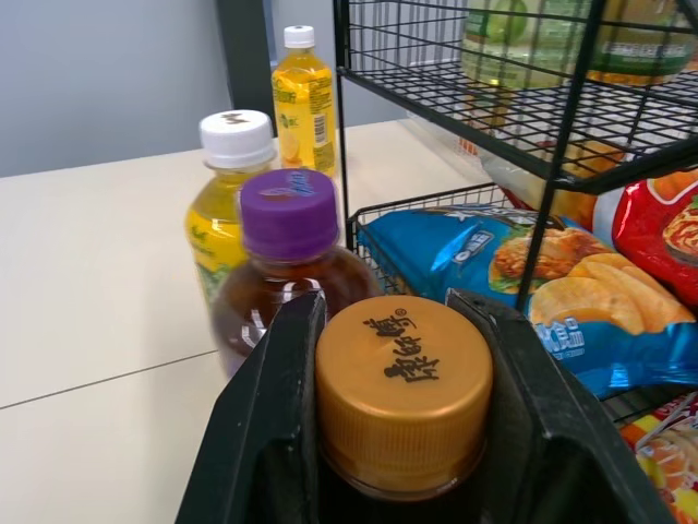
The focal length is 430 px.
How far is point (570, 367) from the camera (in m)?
0.17
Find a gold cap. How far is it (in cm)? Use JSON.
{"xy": [404, 365], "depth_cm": 6.8}
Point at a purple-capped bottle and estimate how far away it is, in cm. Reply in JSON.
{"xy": [287, 204], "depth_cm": 11.9}
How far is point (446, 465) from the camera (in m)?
0.06
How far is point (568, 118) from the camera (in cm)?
11.0
